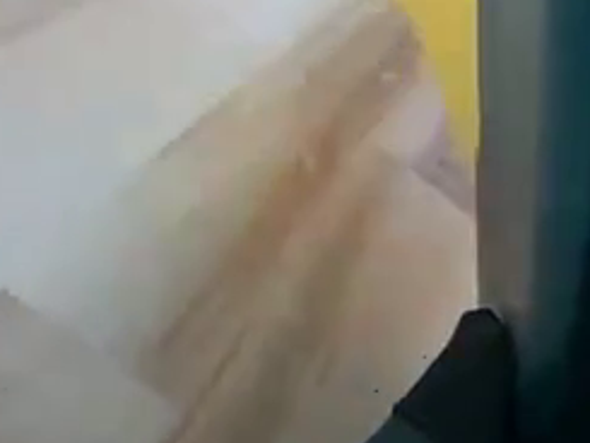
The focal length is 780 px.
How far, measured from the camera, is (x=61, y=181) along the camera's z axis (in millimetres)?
205

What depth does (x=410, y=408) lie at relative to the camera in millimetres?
75

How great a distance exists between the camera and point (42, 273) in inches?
7.34

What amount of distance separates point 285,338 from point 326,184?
6.2cm

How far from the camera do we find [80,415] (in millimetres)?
170

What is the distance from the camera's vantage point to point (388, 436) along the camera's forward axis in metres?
0.070

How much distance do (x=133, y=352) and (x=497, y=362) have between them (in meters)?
0.116

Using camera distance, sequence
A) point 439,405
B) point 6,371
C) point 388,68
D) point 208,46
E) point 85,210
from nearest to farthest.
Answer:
point 439,405
point 6,371
point 85,210
point 208,46
point 388,68

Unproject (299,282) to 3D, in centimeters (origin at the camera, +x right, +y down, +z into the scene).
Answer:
(0.2, 1.7, 21.9)

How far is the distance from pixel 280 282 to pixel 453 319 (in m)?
0.059

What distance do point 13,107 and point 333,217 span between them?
90 mm

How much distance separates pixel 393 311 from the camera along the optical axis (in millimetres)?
229

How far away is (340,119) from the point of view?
27.6 centimetres

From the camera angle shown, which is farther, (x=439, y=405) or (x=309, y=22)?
(x=309, y=22)

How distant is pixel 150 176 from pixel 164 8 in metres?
0.076

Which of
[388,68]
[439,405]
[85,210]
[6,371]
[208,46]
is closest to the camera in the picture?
[439,405]

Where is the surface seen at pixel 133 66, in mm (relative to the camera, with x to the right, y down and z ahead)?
(-45, -45, 243)

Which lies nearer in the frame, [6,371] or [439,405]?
[439,405]

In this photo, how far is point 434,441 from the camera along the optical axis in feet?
0.222

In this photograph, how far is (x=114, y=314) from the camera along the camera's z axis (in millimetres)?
189

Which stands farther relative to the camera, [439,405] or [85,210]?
[85,210]

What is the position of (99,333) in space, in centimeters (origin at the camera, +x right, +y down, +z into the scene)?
(-4.1, 2.5, 18.4)
